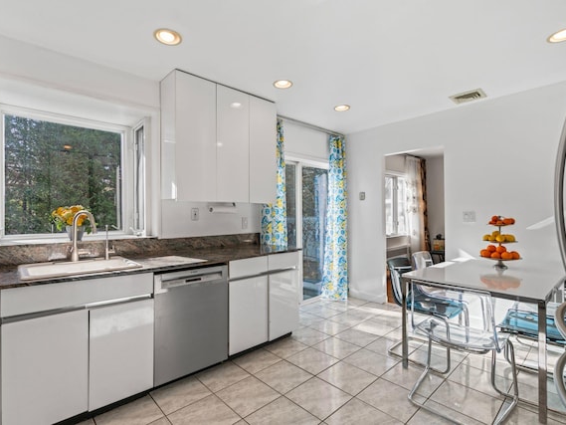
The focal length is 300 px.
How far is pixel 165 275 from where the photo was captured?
6.69 feet

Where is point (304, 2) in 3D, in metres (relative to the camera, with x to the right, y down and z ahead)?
(0.12, -1.19, 1.70)

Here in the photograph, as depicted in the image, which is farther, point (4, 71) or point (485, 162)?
point (485, 162)

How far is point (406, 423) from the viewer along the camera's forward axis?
1816 mm

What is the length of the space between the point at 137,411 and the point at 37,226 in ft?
5.34

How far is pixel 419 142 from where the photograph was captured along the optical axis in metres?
3.80

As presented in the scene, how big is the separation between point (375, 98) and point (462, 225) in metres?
1.73

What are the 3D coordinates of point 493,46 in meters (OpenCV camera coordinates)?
(1.50, -1.19, 2.20)

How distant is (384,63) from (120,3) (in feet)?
6.18

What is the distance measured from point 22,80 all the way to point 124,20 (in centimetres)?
89

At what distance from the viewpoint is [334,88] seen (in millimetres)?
2881

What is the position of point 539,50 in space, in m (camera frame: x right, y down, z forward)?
(1.89, -1.20, 2.29)

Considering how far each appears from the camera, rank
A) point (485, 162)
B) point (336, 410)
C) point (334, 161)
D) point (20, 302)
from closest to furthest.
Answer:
point (20, 302) < point (336, 410) < point (485, 162) < point (334, 161)

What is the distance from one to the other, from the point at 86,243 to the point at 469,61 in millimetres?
3323

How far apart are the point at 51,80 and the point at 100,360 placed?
198cm

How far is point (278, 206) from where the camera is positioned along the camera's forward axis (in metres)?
3.50

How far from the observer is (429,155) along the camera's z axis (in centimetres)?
622

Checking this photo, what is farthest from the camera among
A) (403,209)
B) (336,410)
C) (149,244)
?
(403,209)

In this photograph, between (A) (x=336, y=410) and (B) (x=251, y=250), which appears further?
(B) (x=251, y=250)

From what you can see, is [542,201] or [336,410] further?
[542,201]

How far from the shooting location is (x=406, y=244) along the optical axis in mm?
6074

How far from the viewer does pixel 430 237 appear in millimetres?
6336

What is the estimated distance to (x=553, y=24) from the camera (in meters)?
1.98
